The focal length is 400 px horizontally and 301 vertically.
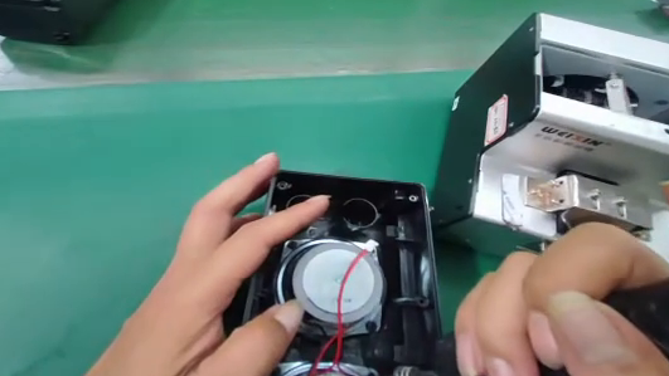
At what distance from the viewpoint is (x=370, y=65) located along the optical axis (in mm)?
393

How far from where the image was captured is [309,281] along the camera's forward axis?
250 millimetres

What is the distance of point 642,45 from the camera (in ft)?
0.796

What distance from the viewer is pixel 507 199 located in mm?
258

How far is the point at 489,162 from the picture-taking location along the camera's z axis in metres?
0.264

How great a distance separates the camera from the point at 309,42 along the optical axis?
1.290 ft

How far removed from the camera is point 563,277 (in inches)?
5.51

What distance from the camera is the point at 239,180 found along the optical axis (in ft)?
0.775
